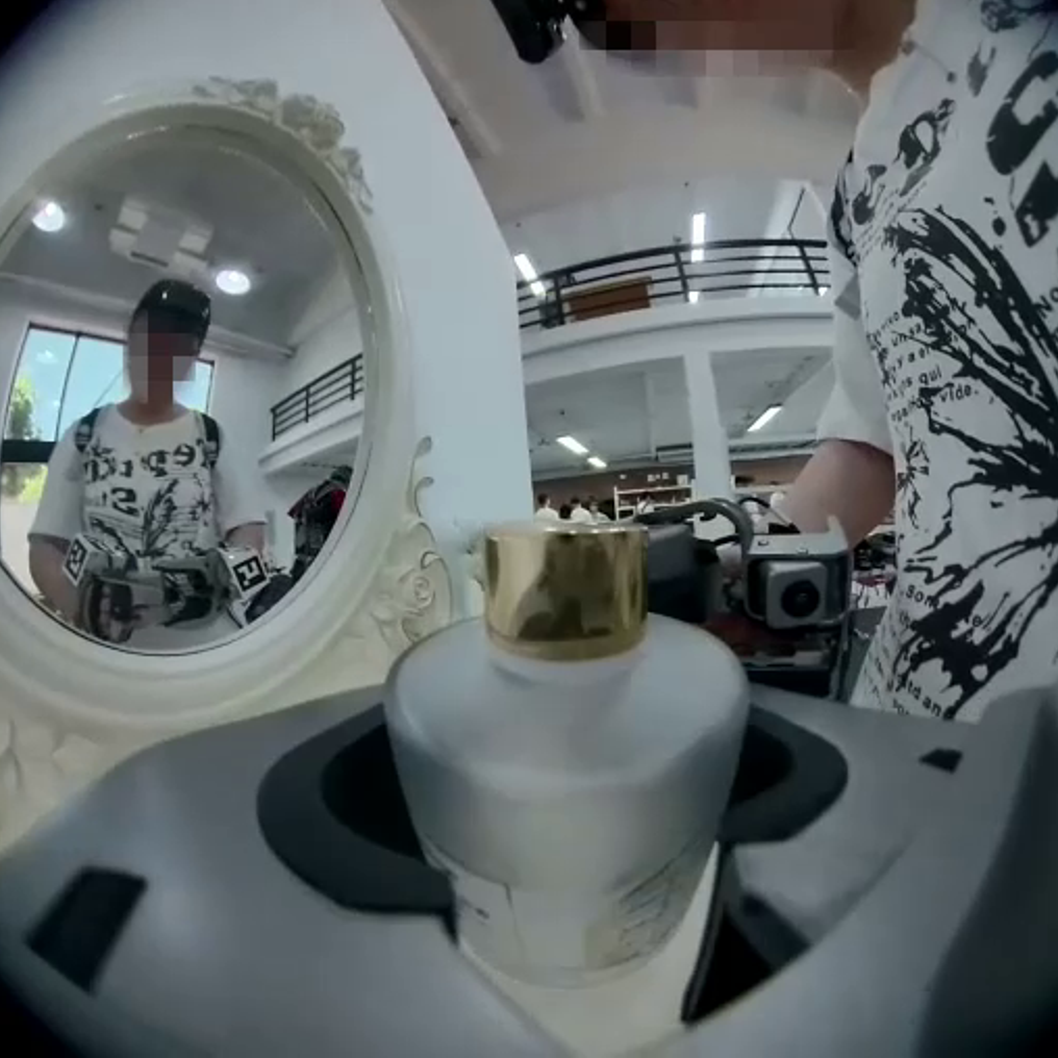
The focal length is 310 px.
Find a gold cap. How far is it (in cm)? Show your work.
Position in the image: (567, 590)
Edge pixels: (566, 523), (566, 661)
Span in the image = 661 - 523 = 138 px
Physical span ~ 3.4 cm
Depth = focal length * physical span / span in the image = 310 * 3.4 / 138 = 7.6 cm
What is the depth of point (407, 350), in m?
0.395
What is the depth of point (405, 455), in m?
0.393
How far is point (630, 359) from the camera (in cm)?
263.7
